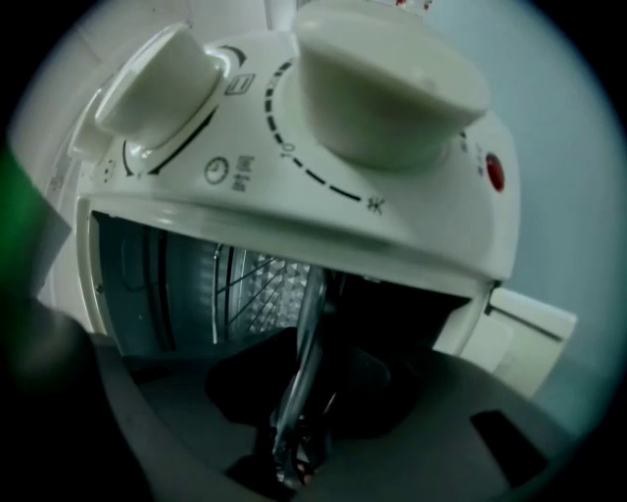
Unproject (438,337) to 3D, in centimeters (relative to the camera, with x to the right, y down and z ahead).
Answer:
(5.7, 3.9, 5.1)

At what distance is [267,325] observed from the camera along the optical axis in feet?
1.01

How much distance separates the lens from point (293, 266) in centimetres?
28.7

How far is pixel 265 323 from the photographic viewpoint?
1.005 ft

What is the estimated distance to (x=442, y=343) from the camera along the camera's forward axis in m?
0.05

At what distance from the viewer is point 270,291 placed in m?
0.30

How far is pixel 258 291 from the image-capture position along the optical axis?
29.4cm

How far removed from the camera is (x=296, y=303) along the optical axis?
298 millimetres

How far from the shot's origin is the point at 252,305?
29.9cm

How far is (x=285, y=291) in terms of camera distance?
0.973ft
